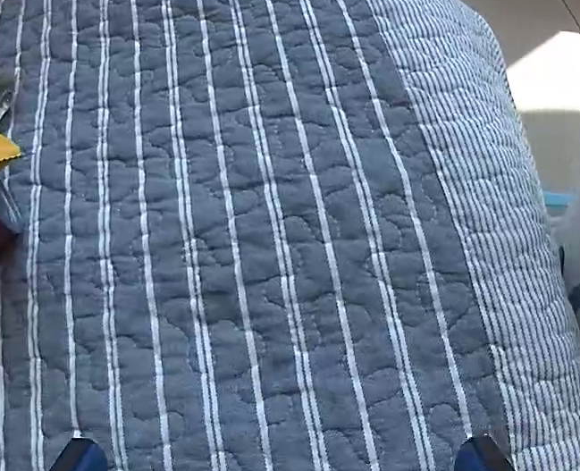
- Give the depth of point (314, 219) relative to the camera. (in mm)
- Maybe 288 mm.
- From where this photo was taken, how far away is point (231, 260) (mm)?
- 284 mm.
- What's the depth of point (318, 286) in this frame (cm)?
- 27.3 cm, roughly.
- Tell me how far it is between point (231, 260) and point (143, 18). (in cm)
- approx 20.5 cm
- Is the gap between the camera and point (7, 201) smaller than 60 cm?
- yes
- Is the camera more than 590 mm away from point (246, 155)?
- no
